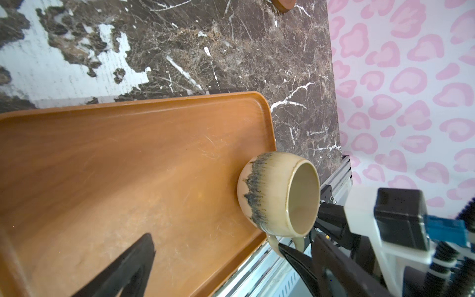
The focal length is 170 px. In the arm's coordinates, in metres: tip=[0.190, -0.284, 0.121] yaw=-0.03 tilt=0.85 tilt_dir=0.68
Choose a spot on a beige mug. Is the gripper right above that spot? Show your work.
Beige mug: at (279, 182)
Spot straight below the gripper: (161, 203)
Offset right in the picture ~ 0.102 m
Offset up in the picture ~ 0.020 m
Picture right, in the arm's axes = (cos(yaw), sin(yaw)) = (cos(-0.03), sin(-0.03)) = (1.000, -0.030)
Picture up, in the arm's axes = (-sin(yaw), cos(yaw)) = (0.030, 1.000)
Move = offset right * picture right + offset up * picture up = 0.102 * (1.000, -0.030) + 0.020 * (0.030, 1.000) = (0.103, 0.017) m
Goal = tip + move = (0.190, -0.284) + (0.103, 0.017) = (0.293, -0.267) m
Distance to move = sqrt(0.103**2 + 0.017**2) = 0.104 m
Lined up (within 0.02 m)? 0.104 >= 0.02, so no
